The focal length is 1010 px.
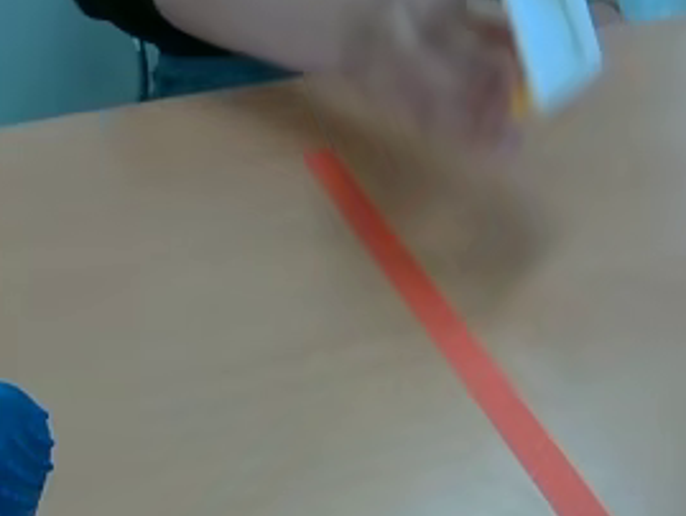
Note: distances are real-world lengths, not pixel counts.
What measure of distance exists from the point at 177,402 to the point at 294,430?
5.5 cm

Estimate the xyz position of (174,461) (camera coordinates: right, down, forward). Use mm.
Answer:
(-72, 86, 418)

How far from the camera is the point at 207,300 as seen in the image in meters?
0.504

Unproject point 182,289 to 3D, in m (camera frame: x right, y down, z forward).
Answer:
(-0.082, 0.017, 0.511)

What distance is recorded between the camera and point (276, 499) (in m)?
0.404

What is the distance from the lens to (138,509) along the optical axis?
39.6 centimetres

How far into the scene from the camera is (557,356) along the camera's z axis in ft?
1.578

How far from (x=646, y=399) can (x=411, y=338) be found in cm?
11.2

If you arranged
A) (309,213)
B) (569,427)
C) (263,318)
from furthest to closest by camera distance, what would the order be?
1. (309,213)
2. (263,318)
3. (569,427)

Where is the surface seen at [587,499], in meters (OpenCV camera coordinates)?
(0.101, 0.100, 0.411)

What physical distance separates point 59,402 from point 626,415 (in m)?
0.255

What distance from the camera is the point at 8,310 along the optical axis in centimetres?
49.3

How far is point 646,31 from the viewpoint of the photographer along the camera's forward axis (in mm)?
774

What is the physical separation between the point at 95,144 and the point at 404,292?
0.228 meters

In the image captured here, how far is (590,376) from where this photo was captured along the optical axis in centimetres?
47.0

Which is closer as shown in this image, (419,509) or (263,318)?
(419,509)

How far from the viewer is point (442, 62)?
0.506 m

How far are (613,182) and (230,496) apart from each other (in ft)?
1.051

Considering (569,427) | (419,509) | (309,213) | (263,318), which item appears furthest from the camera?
(309,213)

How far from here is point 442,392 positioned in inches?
18.05

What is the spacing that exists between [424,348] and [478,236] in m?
0.100

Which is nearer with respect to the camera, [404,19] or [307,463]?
[307,463]
